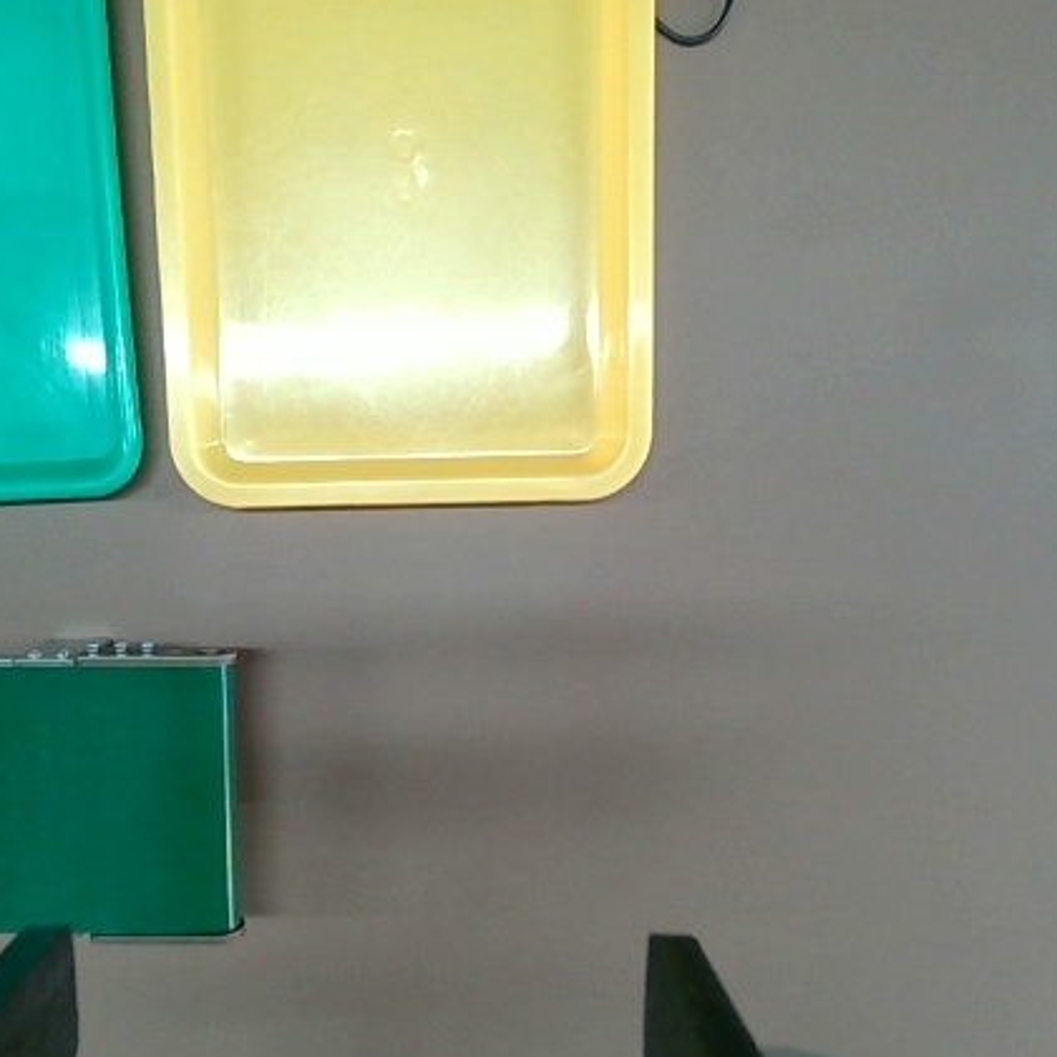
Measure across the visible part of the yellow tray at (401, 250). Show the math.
True size ≈ 26.5 cm
Opposite edges: (159, 252), (653, 252)
Size in pixels = 653 - 159 = 494 px
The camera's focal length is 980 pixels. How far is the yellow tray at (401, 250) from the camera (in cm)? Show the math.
Depth = focal length * true size / size in pixels = 980 * 26.5 / 494 = 52.6 cm
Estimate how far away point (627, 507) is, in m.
0.565
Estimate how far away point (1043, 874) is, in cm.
59.9
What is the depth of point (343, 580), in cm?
57.0
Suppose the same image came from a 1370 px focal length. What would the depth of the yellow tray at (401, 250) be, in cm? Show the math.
Depth = focal length * true size / size in pixels = 1370 * 26.5 / 494 = 73.5 cm
